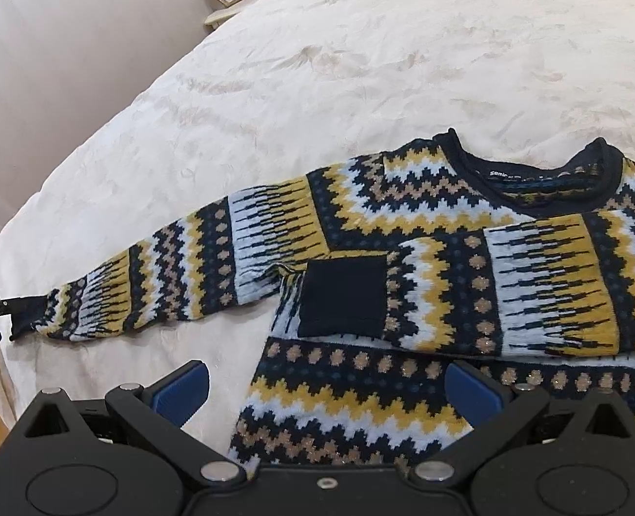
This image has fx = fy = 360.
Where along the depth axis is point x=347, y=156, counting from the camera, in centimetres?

Close to 37.9 centimetres.

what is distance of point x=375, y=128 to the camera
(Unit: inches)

Roughly 15.3 inches.

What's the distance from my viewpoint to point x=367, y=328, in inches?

Approximately 9.9 inches.

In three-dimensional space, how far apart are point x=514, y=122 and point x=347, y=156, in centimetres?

~18.6 centimetres

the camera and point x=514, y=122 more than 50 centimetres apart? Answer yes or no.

No.

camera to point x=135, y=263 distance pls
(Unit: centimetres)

Maybe 38.7 centimetres.

